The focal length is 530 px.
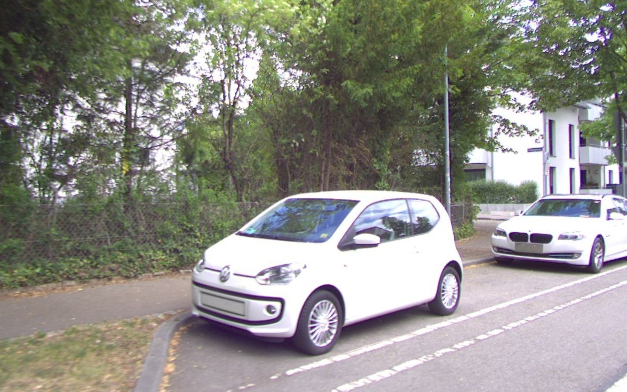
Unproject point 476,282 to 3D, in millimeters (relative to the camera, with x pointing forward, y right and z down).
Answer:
(9111, 2581, 1337)

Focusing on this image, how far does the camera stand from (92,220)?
24.1 ft

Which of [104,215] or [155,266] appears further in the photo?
[155,266]

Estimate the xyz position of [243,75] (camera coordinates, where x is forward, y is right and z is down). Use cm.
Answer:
(1096, -149, -244)

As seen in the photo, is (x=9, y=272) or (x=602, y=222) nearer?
(x=9, y=272)

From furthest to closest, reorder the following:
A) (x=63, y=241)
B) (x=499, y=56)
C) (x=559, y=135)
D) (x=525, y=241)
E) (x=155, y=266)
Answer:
1. (x=559, y=135)
2. (x=499, y=56)
3. (x=525, y=241)
4. (x=155, y=266)
5. (x=63, y=241)

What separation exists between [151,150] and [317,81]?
3493mm

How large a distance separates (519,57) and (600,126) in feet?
63.0

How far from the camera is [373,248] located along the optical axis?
5.59 meters

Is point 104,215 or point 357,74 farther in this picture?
point 357,74

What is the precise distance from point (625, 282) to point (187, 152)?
7469 mm

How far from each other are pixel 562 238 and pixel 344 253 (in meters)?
6.95

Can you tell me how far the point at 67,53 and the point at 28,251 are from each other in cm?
323

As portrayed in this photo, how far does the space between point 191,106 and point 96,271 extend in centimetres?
444

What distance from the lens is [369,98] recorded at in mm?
10220

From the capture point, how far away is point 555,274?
10.2m

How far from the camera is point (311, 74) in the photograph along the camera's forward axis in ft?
32.7

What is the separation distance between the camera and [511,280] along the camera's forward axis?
933cm

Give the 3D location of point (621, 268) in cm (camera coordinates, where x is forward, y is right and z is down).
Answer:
(1121, 579, 132)

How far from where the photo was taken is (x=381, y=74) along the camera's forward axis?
10.6 meters

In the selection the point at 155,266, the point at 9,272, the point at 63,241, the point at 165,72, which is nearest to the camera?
the point at 9,272

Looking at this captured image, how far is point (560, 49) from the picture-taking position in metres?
16.2

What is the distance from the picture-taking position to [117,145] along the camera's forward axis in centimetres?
827
